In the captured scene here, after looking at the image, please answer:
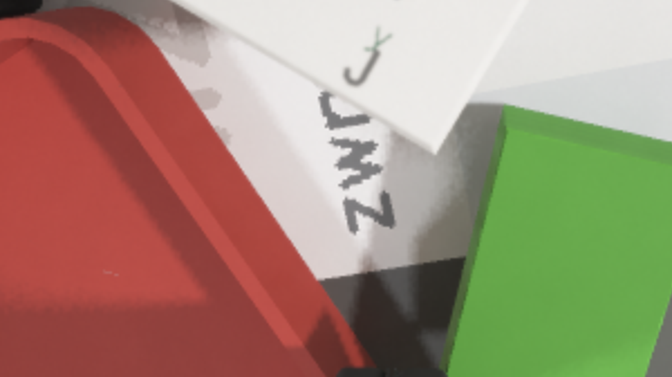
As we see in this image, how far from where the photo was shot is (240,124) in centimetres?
18.3

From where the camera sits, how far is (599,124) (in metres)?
0.171

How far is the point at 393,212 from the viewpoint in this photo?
0.183 metres

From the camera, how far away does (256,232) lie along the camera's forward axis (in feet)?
0.578

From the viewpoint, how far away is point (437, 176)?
0.589ft
